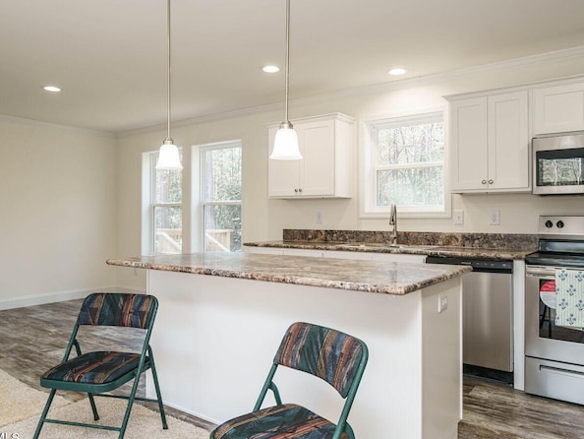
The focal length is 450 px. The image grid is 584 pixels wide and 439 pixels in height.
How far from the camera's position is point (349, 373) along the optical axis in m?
1.51

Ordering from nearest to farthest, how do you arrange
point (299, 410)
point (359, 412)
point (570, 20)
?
point (299, 410) → point (359, 412) → point (570, 20)

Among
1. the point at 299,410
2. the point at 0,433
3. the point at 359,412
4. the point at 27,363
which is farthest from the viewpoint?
the point at 27,363

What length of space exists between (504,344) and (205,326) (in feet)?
6.83

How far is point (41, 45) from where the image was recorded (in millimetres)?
3458

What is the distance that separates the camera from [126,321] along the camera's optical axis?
236 cm

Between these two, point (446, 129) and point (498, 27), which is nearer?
point (498, 27)

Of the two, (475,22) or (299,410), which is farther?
(475,22)

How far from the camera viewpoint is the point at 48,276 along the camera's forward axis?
6.24 m

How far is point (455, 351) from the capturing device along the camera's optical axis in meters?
2.27

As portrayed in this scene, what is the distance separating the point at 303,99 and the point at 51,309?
4084mm

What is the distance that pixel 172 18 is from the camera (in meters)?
2.98

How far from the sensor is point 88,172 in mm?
6704

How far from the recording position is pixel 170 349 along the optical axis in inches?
109

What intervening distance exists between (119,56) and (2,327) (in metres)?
3.21

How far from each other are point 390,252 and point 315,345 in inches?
81.4

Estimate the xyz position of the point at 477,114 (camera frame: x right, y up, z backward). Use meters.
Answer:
(1.46, 0.82, -3.56)

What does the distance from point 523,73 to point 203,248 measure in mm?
4243

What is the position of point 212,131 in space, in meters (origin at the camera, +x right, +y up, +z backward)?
(-1.01, 1.12, -5.83)

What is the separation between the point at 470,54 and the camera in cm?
356

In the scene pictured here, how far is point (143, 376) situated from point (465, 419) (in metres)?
2.20

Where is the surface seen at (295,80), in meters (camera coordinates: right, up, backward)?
(0.03, 1.31, -4.28)

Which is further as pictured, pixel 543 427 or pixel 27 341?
pixel 27 341
